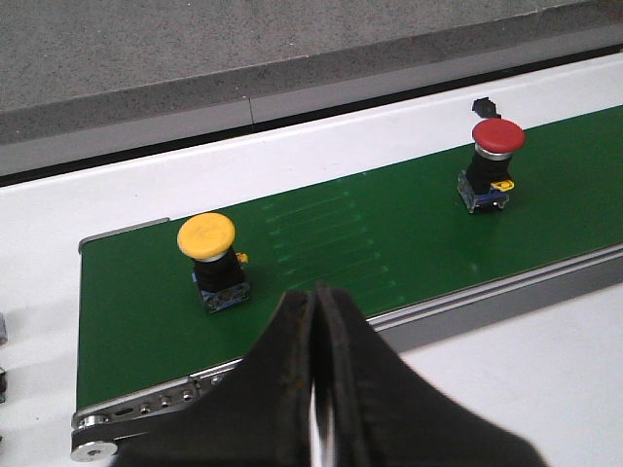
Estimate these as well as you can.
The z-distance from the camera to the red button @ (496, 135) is 36.1 centimetres.
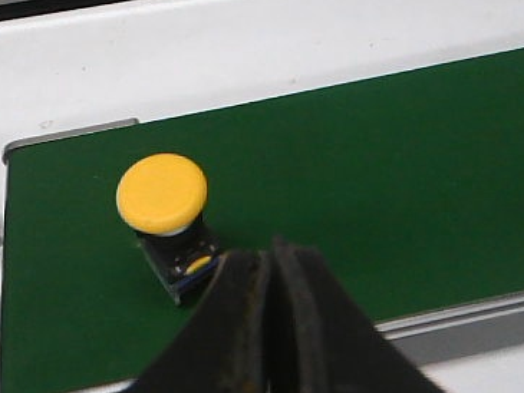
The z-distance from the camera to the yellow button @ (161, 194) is 29.7 centimetres.
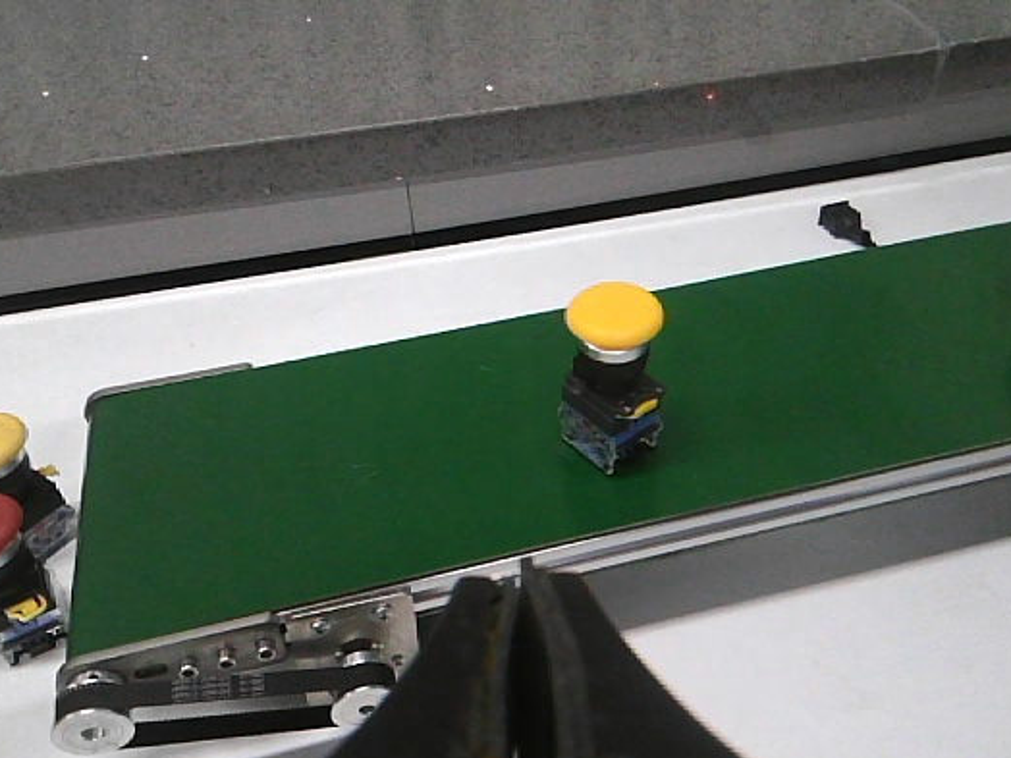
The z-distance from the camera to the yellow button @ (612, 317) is 36.2 centimetres.
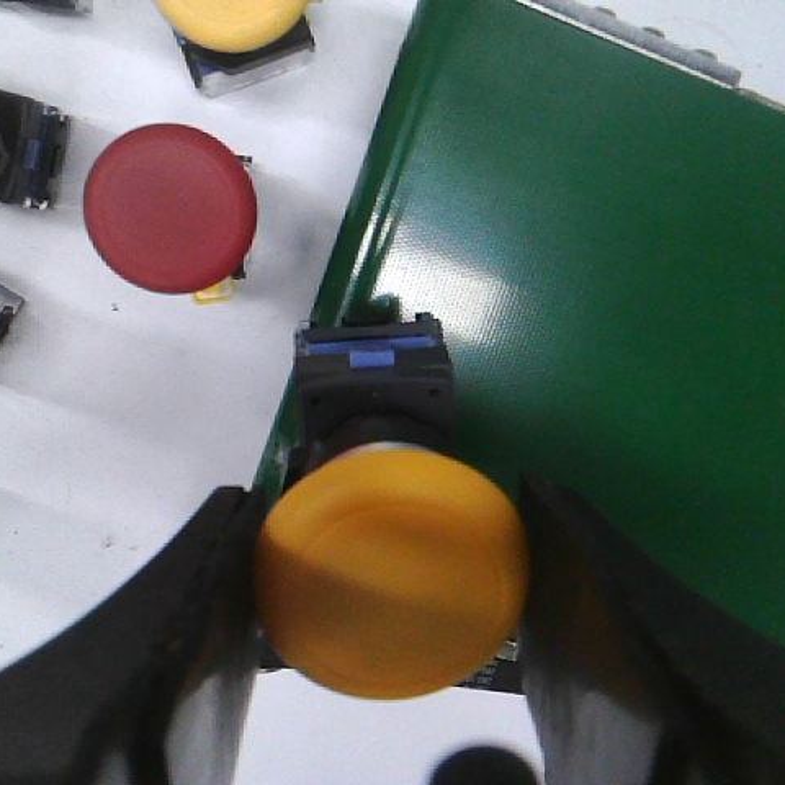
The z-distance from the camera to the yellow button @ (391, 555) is 11.0 centimetres.
